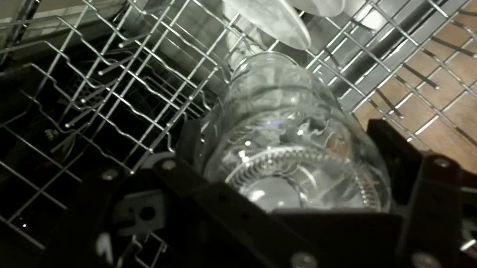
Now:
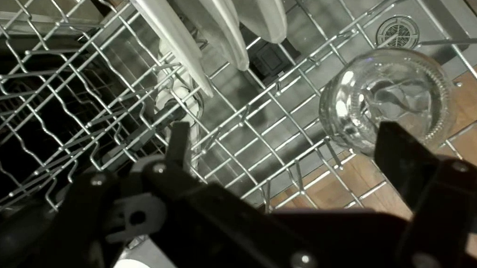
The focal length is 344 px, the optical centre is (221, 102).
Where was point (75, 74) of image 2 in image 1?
[151, 55]
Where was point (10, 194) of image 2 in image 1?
hidden
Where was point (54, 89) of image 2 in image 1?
[134, 73]
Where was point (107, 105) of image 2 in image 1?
[186, 77]
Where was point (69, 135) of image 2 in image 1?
[158, 111]
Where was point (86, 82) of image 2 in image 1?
[162, 60]
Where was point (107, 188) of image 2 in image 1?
on the gripper
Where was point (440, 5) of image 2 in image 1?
out of view
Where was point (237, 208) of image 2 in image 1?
on the gripper
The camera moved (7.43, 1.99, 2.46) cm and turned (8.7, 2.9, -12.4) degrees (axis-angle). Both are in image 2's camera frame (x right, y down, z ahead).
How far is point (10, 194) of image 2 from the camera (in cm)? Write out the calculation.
Match in image 1: hidden, so can't triangulate
Estimated depth: about 44.4 cm
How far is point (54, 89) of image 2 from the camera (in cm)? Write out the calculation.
Match in image 1: (134, 73)
Lens distortion: small
Corrected for the turn = (134, 73) rotated by (-8.7, -2.9, 12.4) degrees = (119, 105)
Shift in x = 119 - 54 = 65 px
Pixels from centre = 119 - 221 = -102 px
Depth = (focal length * move right - pixels from centre * move ahead) / shift = (344 * 7.43 - (-102) * 2.46) / 65 = (2555.92 - (-250.92)) / 65 = 2806.84 / 65 = 43.2 cm
